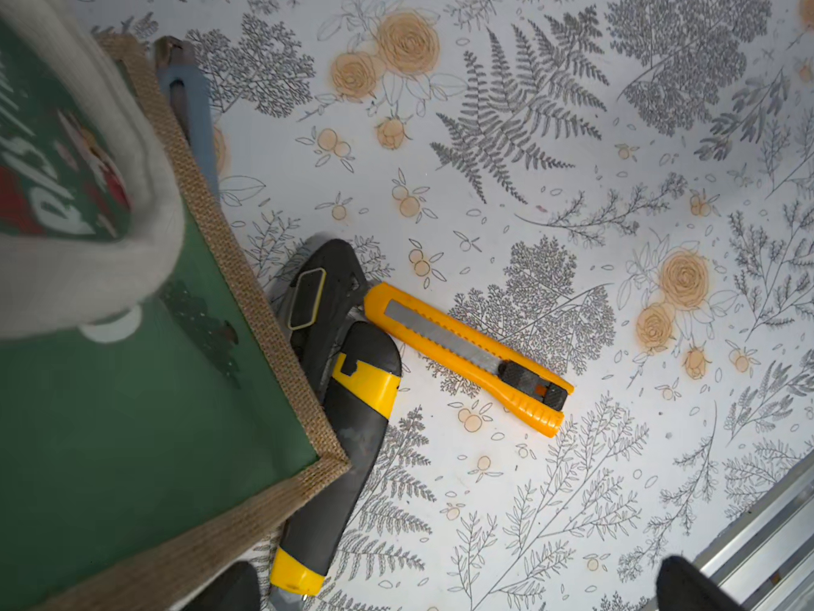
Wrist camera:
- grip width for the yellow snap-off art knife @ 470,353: 28 millimetres
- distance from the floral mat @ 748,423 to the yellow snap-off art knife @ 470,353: 212 millimetres
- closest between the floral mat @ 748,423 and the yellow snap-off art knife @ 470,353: the yellow snap-off art knife
